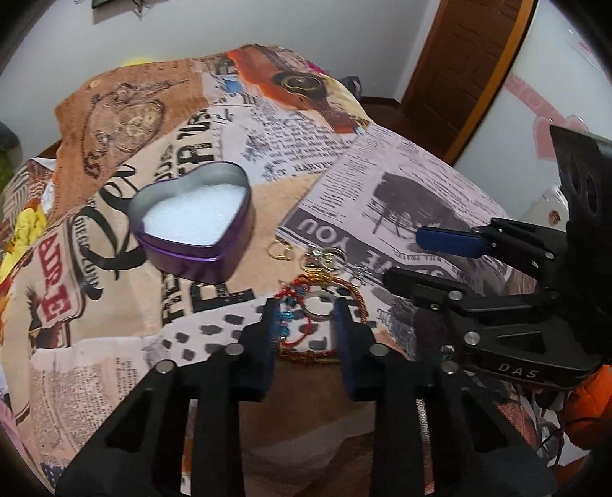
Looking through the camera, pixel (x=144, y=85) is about thirty-four centimetres away.
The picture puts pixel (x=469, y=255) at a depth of fourteen centimetres.
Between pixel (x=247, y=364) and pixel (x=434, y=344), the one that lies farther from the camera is pixel (x=434, y=344).
